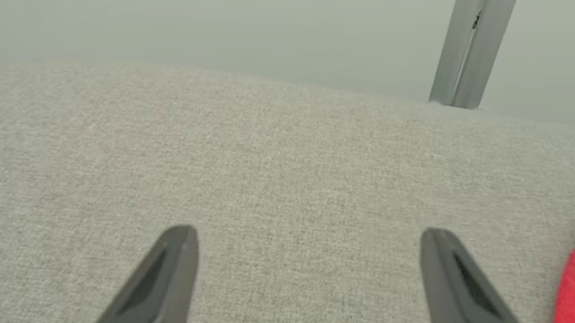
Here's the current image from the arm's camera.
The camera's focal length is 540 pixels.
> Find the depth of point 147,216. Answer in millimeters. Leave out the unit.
271
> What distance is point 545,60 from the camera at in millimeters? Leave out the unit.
737
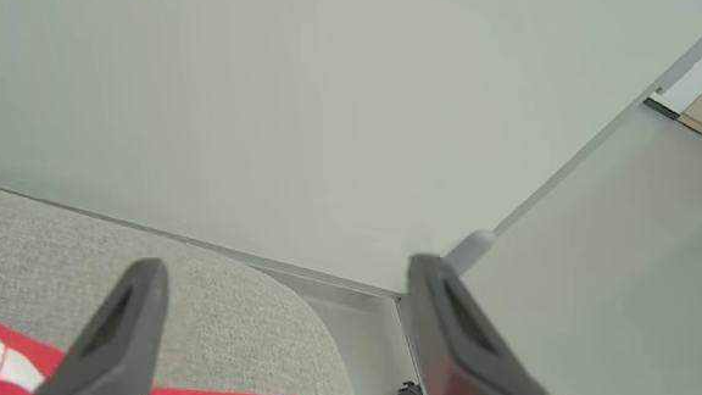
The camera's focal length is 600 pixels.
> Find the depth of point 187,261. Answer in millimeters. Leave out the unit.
350
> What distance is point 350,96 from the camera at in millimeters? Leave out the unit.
657
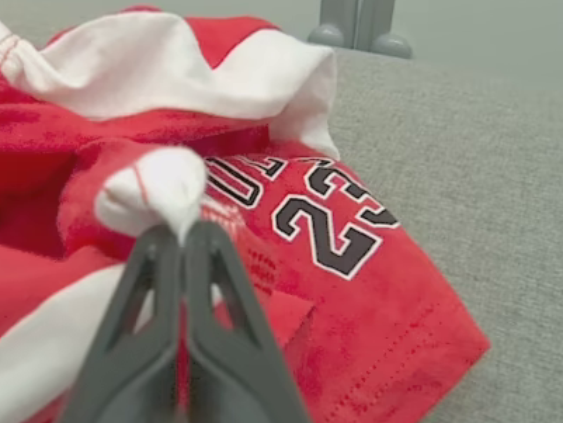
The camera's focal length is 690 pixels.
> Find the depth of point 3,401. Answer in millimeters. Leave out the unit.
115
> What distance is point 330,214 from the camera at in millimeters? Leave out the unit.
213
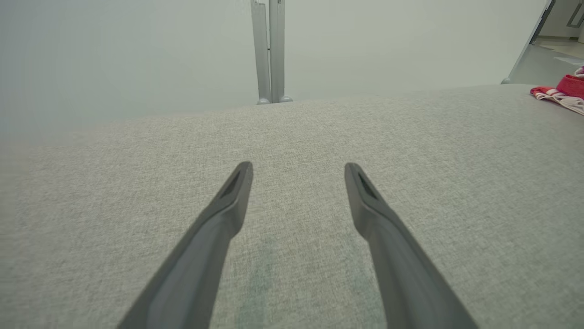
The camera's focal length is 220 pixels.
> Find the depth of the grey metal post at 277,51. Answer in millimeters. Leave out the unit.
564
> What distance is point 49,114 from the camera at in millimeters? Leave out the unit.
489
